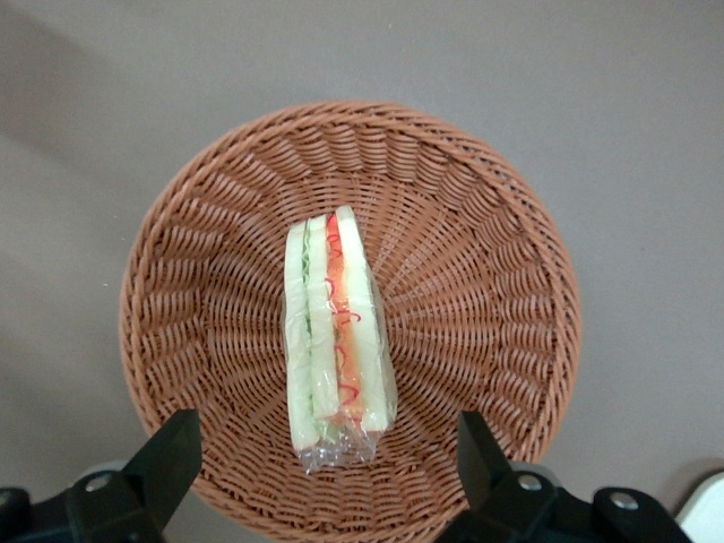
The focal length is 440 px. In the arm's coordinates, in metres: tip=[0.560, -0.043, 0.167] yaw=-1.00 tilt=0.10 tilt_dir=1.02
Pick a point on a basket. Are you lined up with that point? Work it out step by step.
Basket: pixel (468, 259)
Spot straight below the gripper: (344, 376)
Error right in the image: about 0.080 m
Error up in the image: about 0.053 m
Image right, in the arm's axes = (cos(yaw), sin(yaw)) = (cos(-1.00), sin(-1.00)) = (0.540, -0.841)
Image up, in the arm's axes = (-sin(yaw), cos(yaw)) = (0.841, 0.540)
Move = error right * image right + error up * image up = 0.080 * (0.540, -0.841) + 0.053 * (0.841, 0.540) = (0.088, -0.039) m
Goal = tip + move = (0.560, -0.043) + (0.088, -0.039) = (0.648, -0.082) m
Length of the move = sqrt(0.088^2 + (-0.039)^2) = 0.096 m
Lined up (within 0.02 m)? 0.096 >= 0.02, so no
